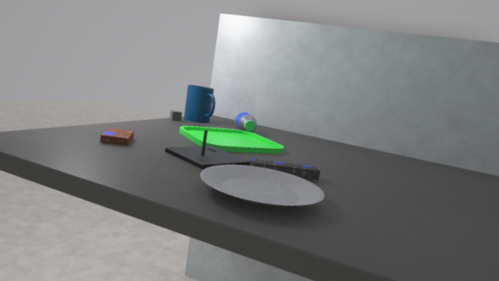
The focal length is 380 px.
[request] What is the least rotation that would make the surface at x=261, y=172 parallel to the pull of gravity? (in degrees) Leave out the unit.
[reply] 67
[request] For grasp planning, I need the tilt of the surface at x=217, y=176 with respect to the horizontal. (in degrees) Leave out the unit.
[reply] 23
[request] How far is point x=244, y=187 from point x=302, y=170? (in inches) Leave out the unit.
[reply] 6.4
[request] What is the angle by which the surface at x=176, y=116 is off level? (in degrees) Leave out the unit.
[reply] 89
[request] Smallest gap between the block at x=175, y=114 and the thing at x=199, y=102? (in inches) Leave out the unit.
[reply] 1.0
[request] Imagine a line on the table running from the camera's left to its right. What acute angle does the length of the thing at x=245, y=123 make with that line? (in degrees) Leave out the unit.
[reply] 79
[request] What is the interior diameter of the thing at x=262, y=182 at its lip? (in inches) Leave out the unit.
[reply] 7.1
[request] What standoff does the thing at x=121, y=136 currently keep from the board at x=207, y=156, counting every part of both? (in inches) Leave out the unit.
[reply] 2.9
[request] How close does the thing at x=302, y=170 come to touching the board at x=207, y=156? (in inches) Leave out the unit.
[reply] 0.5
